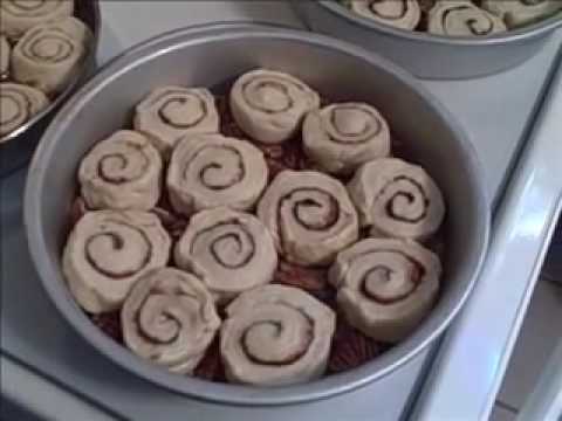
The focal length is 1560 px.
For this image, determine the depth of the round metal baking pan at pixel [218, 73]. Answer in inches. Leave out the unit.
34.3
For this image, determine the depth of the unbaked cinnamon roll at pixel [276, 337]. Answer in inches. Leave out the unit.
29.7
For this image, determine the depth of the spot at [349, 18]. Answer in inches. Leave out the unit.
33.7
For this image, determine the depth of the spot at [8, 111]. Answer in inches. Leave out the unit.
33.2
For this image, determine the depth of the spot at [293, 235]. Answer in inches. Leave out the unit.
31.4
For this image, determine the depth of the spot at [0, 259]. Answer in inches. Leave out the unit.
32.0
